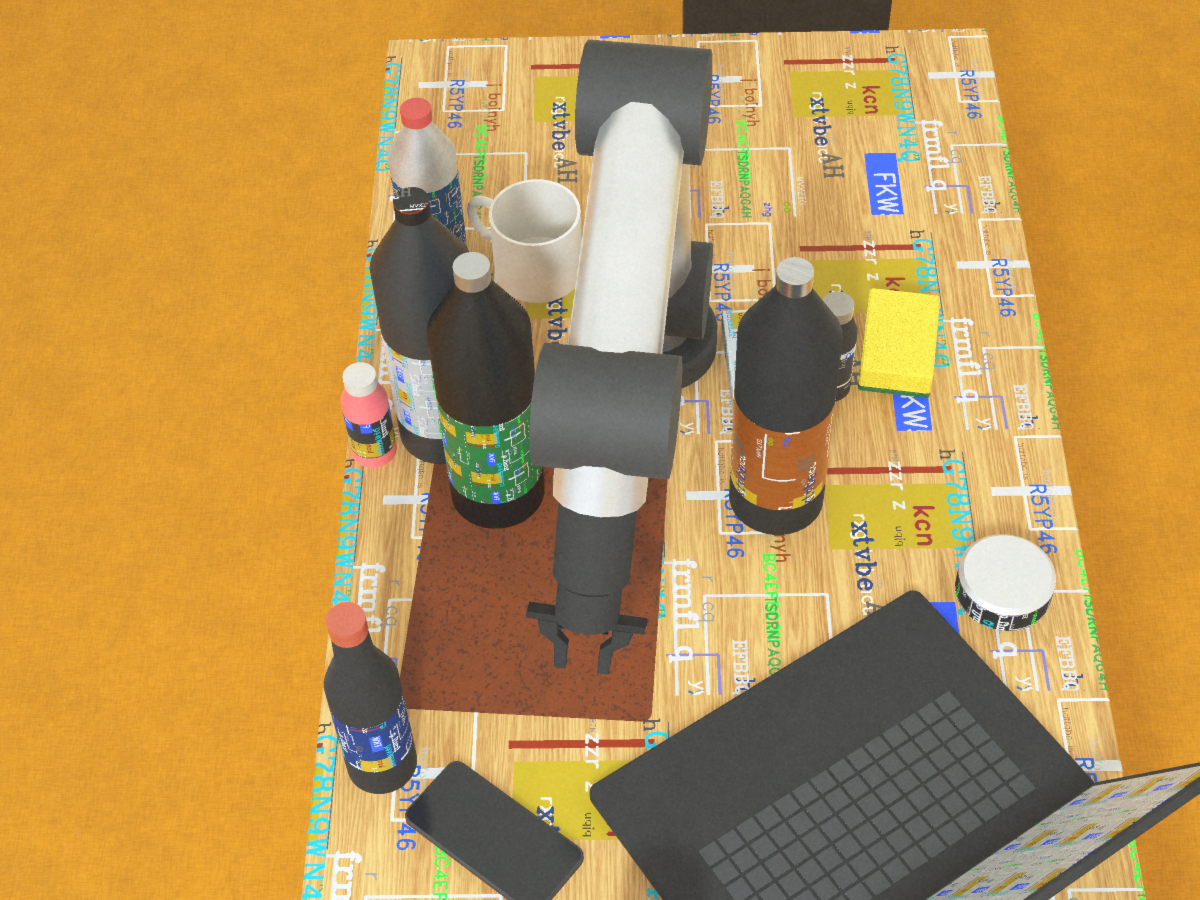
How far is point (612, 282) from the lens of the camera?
1400 millimetres

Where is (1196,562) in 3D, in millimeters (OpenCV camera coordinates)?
(789, 149, 2491)

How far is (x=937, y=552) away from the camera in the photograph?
1.713 metres

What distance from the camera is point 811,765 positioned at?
1.575 meters

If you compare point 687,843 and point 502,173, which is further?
point 502,173

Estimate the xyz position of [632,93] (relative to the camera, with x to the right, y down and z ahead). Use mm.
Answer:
(26, -280, 1481)

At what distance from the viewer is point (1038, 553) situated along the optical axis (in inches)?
65.66

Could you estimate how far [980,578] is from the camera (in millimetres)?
1654

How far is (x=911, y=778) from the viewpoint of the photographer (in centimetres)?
156.4

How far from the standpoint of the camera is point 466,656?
1.659 m

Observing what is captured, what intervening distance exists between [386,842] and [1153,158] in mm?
1899

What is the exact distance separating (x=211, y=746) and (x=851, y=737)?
1.053 meters

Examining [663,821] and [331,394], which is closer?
[663,821]

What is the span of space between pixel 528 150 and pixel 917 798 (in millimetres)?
851

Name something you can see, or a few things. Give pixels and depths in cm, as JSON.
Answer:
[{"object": "sponge", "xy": [899, 343], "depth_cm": 181.9}, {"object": "phone", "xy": [493, 835], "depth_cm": 154.8}]

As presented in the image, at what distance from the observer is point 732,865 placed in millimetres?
1522

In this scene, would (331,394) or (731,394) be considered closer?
(731,394)

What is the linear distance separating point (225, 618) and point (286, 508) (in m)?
0.186
